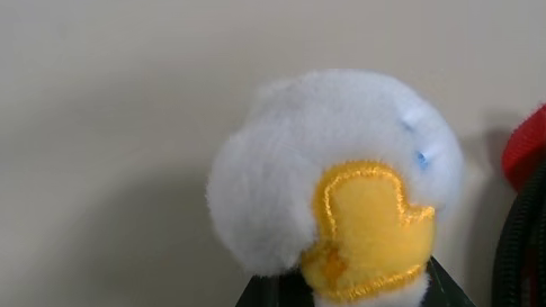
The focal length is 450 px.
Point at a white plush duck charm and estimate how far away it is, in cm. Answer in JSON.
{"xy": [334, 188], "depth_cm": 6.3}
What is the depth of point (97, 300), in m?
0.098
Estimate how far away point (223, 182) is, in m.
0.069
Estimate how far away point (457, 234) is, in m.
0.125
